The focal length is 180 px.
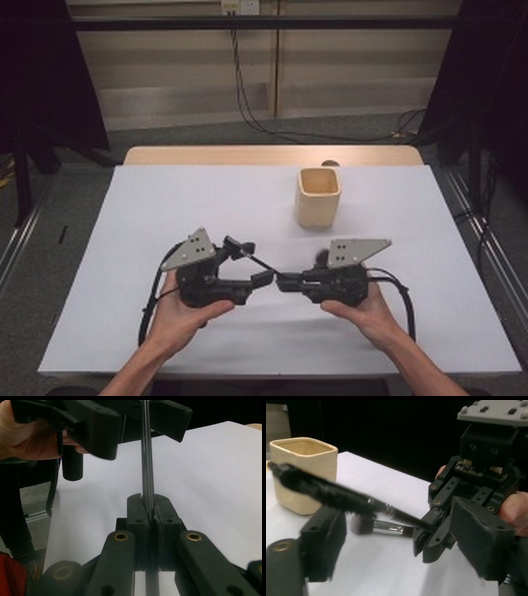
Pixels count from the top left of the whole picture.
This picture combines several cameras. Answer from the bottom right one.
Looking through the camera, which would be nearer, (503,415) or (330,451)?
(503,415)

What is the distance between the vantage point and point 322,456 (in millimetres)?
257

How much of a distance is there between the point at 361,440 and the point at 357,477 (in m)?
0.626

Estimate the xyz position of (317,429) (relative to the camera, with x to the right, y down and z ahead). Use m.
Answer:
(-0.510, -0.446, 1.102)

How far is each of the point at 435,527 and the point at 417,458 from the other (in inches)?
32.11

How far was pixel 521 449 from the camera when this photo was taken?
0.169 metres

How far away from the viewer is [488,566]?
0.247 feet

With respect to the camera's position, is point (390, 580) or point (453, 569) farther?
point (453, 569)

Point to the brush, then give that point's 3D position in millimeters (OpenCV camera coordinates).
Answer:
(331, 492), at (-24, -2, 63)

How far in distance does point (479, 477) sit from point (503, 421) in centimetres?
5.3

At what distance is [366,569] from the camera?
23.3 centimetres

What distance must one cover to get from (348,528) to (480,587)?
0.213 meters

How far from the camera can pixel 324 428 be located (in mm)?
1086

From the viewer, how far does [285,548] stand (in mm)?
60

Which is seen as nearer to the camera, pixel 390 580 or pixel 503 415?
pixel 503 415

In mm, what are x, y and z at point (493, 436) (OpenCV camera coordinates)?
(86, -56, 167)

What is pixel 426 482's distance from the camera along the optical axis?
53.4 cm

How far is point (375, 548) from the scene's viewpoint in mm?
268
